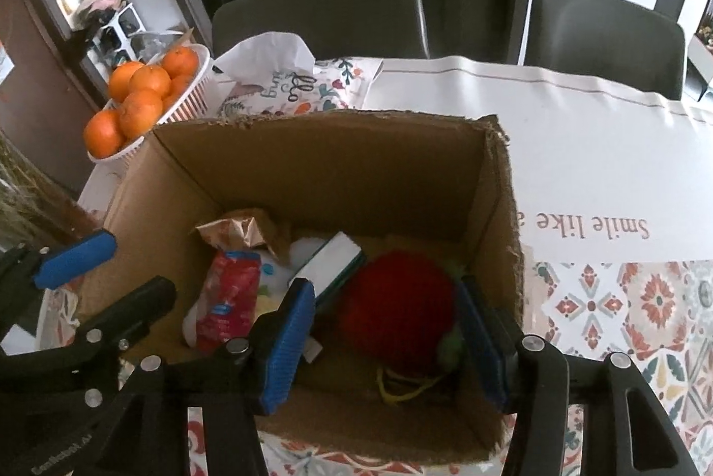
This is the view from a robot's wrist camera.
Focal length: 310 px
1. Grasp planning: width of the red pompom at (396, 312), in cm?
~7.3 cm
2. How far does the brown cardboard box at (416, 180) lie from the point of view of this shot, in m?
~0.190 m
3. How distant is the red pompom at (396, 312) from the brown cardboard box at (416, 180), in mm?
~80 mm
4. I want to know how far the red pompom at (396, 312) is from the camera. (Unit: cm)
~18.0 cm
